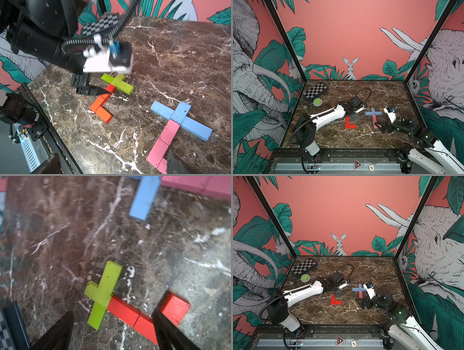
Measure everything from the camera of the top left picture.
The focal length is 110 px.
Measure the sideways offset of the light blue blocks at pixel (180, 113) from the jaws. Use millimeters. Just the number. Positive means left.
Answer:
-188
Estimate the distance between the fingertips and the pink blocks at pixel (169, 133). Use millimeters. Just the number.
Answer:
241
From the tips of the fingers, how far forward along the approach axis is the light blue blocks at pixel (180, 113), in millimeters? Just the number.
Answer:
185
